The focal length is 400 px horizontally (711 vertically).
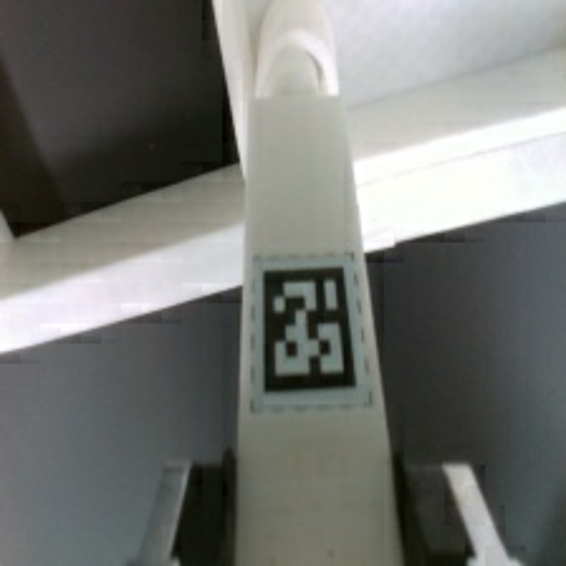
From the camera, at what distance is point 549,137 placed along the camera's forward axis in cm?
16.3

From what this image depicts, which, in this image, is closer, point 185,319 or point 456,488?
point 456,488

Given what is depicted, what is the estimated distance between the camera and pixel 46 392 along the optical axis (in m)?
0.27

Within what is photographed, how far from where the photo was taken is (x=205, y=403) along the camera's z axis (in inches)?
10.91

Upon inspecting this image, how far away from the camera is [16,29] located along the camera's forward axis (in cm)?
17.4

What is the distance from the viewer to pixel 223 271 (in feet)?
0.63

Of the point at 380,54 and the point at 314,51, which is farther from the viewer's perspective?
the point at 380,54

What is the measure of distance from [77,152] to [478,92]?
18.9cm

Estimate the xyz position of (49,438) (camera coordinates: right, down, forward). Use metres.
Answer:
(-0.175, 0.066, 0.294)

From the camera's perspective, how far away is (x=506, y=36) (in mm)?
172

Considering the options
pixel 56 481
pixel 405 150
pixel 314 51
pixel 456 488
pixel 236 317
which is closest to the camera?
pixel 456 488

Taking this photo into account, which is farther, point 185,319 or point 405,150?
point 185,319

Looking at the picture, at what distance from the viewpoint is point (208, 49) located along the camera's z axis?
178 millimetres

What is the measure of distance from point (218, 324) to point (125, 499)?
0.15 m

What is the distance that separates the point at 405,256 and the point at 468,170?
5.9cm

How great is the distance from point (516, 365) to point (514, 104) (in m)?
0.13

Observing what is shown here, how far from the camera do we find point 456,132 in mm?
164

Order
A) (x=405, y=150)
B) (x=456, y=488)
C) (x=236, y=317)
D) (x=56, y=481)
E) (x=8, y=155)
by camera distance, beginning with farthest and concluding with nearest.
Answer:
(x=56, y=481) > (x=236, y=317) > (x=8, y=155) > (x=405, y=150) > (x=456, y=488)

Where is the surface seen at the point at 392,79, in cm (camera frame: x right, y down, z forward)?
(4.8, -5.1, 18.1)

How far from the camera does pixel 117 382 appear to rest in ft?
0.88

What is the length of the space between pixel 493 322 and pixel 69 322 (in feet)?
0.79

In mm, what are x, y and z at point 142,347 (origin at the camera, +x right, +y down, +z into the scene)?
(-92, 25, 255)
